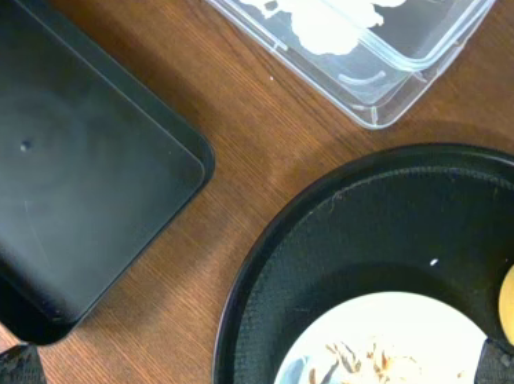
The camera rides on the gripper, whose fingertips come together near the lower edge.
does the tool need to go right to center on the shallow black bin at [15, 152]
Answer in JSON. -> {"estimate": false}
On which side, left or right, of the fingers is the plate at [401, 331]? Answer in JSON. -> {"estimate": "right"}
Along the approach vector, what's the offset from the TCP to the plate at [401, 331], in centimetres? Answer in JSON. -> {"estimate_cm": 19.8}
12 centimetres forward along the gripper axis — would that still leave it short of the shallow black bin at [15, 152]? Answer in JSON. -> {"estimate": true}
